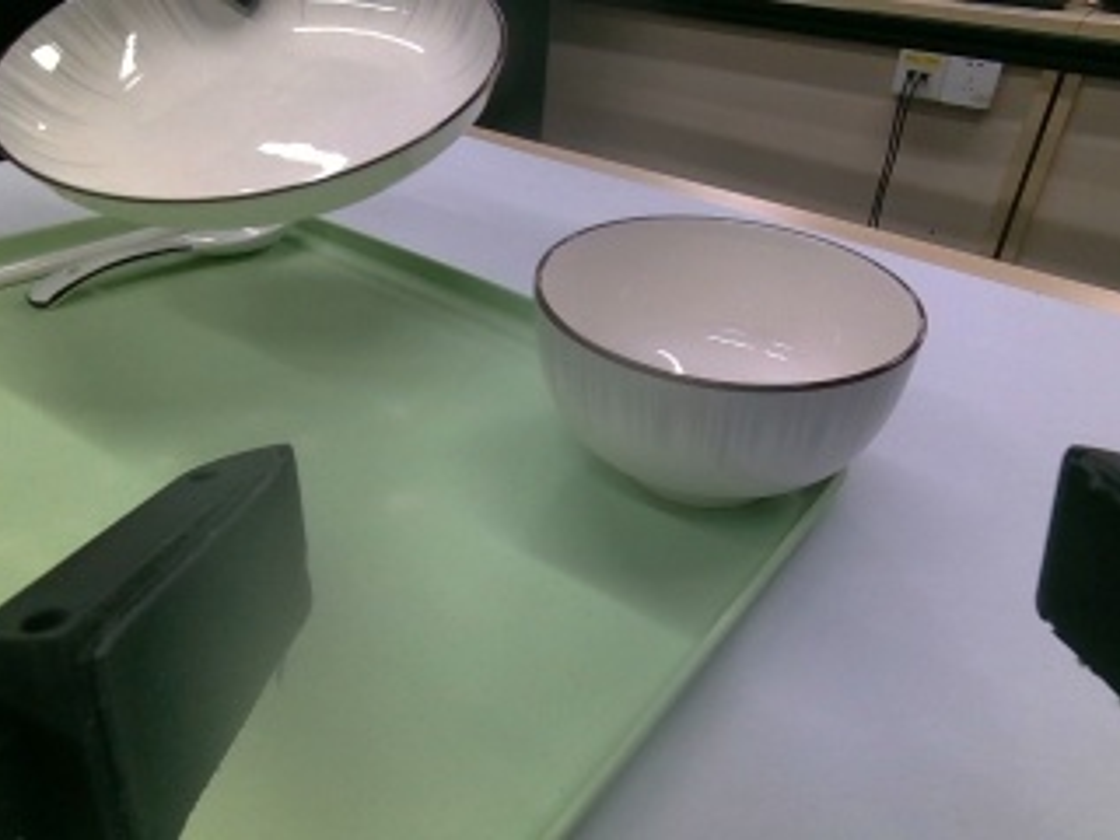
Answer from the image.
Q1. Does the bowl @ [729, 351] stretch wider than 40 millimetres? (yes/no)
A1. Yes.

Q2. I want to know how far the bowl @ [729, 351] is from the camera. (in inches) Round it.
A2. 11 inches.

